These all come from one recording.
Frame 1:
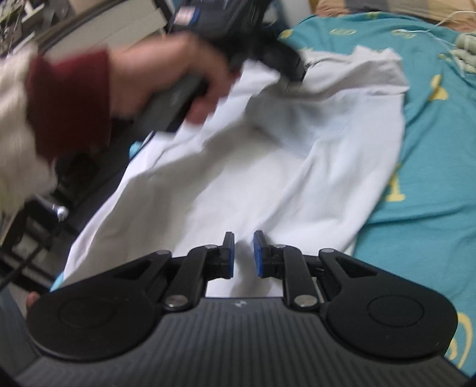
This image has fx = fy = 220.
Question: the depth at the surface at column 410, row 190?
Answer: approx. 6.6 in

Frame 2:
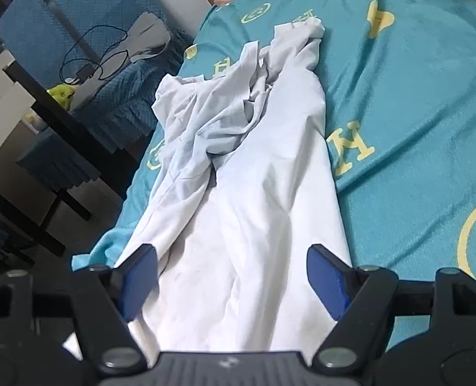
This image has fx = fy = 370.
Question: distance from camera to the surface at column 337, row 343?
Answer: approx. 2.5 in

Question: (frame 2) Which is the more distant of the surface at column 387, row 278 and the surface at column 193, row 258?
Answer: the surface at column 193, row 258

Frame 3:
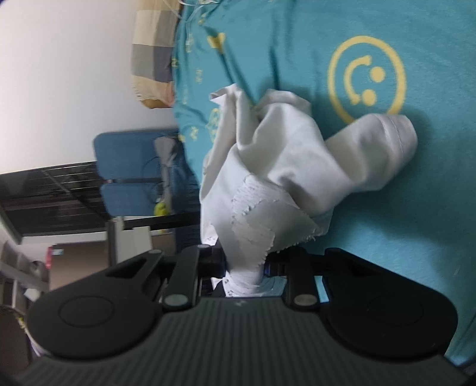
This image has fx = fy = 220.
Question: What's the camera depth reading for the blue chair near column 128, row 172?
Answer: approx. 53.5 in

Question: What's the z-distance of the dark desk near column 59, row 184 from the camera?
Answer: approx. 51.7 in

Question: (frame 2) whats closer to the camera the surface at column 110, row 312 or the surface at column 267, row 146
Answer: the surface at column 110, row 312

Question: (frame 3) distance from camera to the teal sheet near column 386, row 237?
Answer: approx. 4.7 in

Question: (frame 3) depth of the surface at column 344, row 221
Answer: approx. 6.1 in

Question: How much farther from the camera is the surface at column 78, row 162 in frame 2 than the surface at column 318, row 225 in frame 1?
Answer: 42.2 in

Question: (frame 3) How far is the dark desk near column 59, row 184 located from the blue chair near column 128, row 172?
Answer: approx. 26.7 in

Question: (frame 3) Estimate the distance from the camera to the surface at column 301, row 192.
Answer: approx. 3.8 in

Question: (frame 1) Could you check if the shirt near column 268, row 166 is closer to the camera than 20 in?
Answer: yes

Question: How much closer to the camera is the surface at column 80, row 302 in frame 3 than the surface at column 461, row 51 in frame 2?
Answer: 10.7 in

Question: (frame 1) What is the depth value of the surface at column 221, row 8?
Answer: approx. 6.1 in

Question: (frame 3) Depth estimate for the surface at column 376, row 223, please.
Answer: approx. 5.0 in

